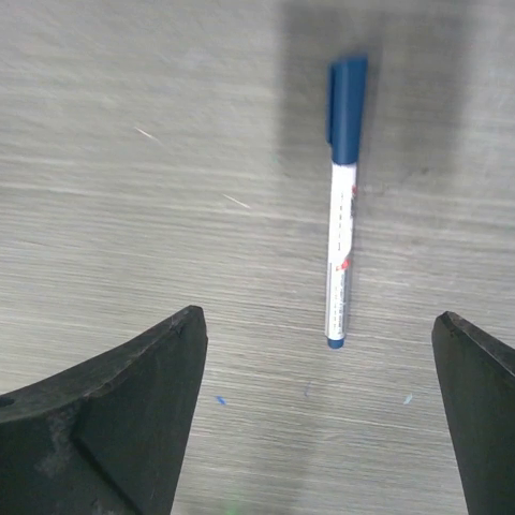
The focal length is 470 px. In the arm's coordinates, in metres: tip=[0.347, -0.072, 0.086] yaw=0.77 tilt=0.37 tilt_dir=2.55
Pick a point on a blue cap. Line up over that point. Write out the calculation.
Blue cap: at (351, 67)
Where the gripper would land: (334, 224)
Offset right in the image: about 0.007 m
Offset up in the image: about 0.069 m
Image right, in the arm's axes = (cos(yaw), sin(yaw)) = (cos(0.77), sin(0.77)) = (0.718, 0.696)
Image up, in the arm's axes = (-sin(yaw), cos(yaw)) = (-0.696, 0.718)
Move = offset right * image right + offset up * image up = 0.007 * (0.718, 0.696) + 0.069 * (-0.696, 0.718) = (-0.043, 0.054) m
Target = tip + move = (0.347, -0.072) + (-0.043, 0.054) = (0.304, -0.018) m
Length of the move = sqrt((-0.043)^2 + 0.054^2) = 0.069 m
Lined up before moving (within 0.02 m)? 0.069 >= 0.02, so no
